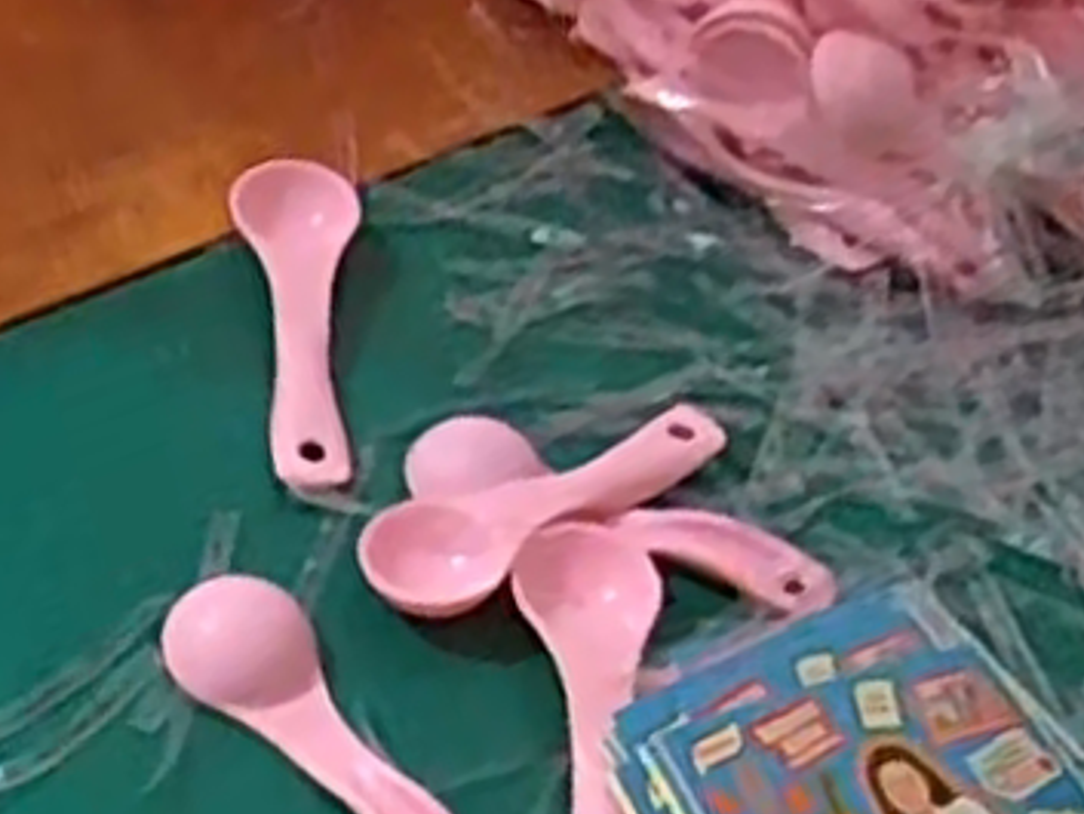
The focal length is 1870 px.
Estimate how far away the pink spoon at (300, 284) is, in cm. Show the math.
Edge pixels: (294, 159), (294, 493)
Physical size parallel to the image plane ≈ 9.2 cm
Apparent size = 493 - 159 = 334 px
Distance from the camera = focal length × physical size / apparent size = 1870 × 9.2 / 334 = 51.5 cm
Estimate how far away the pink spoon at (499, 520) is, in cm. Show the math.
Edge pixels: (361, 570), (726, 444)
Physical size parallel to the image plane ≈ 9.9 cm
Apparent size = √((726 - 361)² + (570 - 444)²) = 386 px
Distance from the camera = focal length × physical size / apparent size = 1870 × 9.9 / 386 = 48.0 cm
